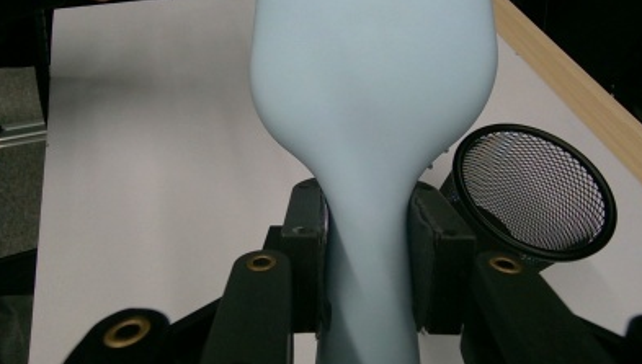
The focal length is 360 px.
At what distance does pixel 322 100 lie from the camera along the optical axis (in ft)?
0.247

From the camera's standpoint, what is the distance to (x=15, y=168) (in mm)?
1062

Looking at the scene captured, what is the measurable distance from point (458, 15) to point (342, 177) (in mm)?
41

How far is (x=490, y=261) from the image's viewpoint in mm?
69

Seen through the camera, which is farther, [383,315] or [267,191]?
[267,191]

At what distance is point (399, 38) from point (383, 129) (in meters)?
0.019

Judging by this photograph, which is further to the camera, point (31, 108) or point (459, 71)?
point (31, 108)

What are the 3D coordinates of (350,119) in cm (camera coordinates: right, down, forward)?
(0.6, -1.3, 7.4)

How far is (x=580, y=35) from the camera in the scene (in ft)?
3.964

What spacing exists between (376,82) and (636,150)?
1.459 feet

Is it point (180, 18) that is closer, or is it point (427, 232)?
point (427, 232)

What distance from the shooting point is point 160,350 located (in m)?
0.055

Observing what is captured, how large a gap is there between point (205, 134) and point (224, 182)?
0.186ft

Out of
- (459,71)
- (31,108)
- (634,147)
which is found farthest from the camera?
(31,108)

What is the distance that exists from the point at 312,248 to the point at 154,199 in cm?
25.4

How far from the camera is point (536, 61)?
0.441m

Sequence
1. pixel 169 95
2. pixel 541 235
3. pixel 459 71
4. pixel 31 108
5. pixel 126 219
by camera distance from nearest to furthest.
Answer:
pixel 459 71 < pixel 541 235 < pixel 126 219 < pixel 169 95 < pixel 31 108

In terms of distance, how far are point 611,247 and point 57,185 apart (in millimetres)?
454

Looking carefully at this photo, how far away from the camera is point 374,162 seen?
7.5cm

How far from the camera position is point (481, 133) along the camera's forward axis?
0.217 m

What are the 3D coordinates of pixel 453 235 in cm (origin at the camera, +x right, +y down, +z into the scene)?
(2.6, 1.1, 7.0)

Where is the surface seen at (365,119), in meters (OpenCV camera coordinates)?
(0.009, -0.013, 0.074)

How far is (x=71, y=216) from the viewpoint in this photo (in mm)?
275
